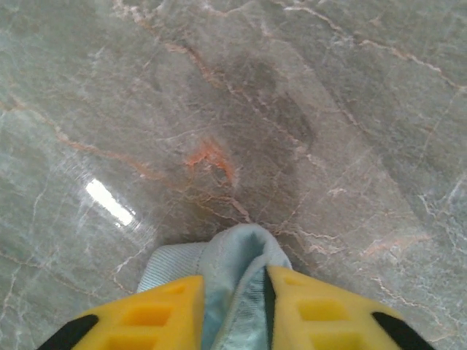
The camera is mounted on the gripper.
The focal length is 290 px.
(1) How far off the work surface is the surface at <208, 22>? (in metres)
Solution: It's 0.000 m up.
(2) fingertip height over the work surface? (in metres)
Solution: The drop is 0.017 m.
